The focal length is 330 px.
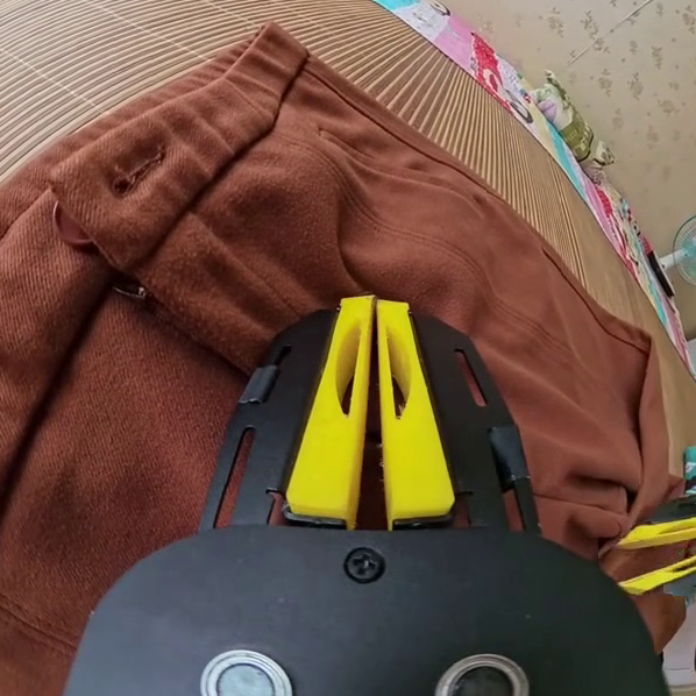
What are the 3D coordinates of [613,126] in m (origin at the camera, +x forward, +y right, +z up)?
(0.984, 1.264, 1.034)

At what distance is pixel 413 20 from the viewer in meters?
0.525

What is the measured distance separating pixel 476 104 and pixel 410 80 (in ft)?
0.655

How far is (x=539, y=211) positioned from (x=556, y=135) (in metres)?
0.887

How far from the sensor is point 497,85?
66.9 cm

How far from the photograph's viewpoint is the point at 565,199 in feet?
1.720

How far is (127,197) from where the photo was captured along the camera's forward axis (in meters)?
0.091

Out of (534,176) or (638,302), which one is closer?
(534,176)

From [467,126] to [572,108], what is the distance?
3.666 ft

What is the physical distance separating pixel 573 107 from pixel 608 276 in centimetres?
99.2

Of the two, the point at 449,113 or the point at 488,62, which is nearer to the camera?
the point at 449,113

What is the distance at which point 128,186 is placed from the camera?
3.67 inches

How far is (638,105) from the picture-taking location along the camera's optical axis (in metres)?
0.839

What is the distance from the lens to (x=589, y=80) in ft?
2.864

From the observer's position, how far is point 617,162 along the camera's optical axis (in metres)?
1.115

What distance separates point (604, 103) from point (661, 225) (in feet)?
2.784

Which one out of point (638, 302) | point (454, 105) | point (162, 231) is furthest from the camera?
point (638, 302)

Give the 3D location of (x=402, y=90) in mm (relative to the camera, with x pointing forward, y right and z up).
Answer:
(318, 61, 315)

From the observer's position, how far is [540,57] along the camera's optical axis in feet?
2.922

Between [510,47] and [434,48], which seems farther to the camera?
[510,47]

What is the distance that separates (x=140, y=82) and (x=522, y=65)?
5.303 feet

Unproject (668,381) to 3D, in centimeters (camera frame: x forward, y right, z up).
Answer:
(65.7, 91.7, -12.9)

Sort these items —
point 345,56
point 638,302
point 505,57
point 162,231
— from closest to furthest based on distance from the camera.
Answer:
point 162,231, point 345,56, point 638,302, point 505,57
